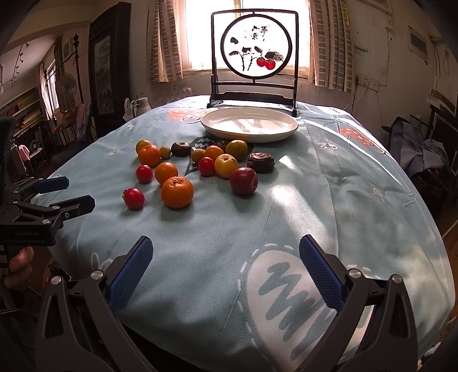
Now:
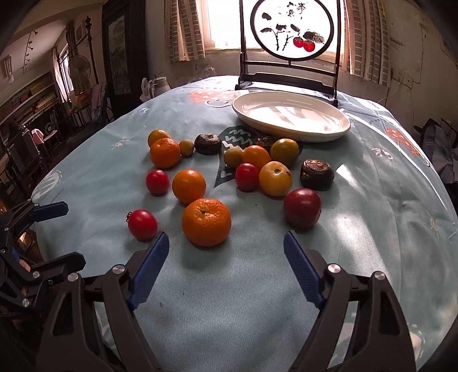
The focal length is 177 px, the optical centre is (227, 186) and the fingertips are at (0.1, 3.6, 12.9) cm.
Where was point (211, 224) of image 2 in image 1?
[179, 189]
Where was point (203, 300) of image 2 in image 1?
[173, 237]
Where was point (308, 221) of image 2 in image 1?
[246, 188]
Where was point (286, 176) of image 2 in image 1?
[232, 162]
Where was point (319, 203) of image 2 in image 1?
[254, 175]
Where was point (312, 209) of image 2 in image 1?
[248, 179]
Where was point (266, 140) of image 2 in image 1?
[224, 143]
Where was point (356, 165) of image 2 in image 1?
[299, 155]
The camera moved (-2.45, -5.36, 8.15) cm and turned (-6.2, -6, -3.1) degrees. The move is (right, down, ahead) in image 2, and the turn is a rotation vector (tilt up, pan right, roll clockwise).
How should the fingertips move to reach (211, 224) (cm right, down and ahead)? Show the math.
Match in image 1: (179, 189)
Lens distortion: small
Without the rotation = (179, 189) rotated by (6.2, 6, 3.1) degrees = (199, 168)
Shift in y = 168 - 224 = -56 px
Pixels from centre = 168 - 186 = -18 px
Depth = (focal length × move down - pixels from centre × move ahead) / shift = (177 × (-5.36) - (-18) × 8.15) / (-56) = (-948.72 - (-146.7)) / (-56) = -802.02 / (-56) = 14.3 cm
Right of the camera = (x - centre x) × depth / focal length = (211 - 227) × 14.3 / 177 = -1.3 cm
Down from the camera = (y - centre y) × depth / focal length = (224 - 186) × 14.3 / 177 = 3.1 cm
Offset = (right, down, depth) - fingertips = (-1.3, 3.1, 14.3) - (0.1, 3.6, 12.9) = (-1.4, -0.5, 1.4) cm
Between the fingers? maybe
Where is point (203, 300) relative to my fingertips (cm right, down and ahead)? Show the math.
Match in image 1: (173, 237)
Lens distortion: too large to triangulate
Depth ≈ 11.4 cm
Right of the camera ≈ -1.8 cm
Down from the camera ≈ 8.7 cm
Offset = (right, down, depth) - fingertips = (-1.8, 8.7, 11.4) - (0.1, 3.6, 12.9) = (-1.9, 5.1, -1.5) cm
Between the fingers? no
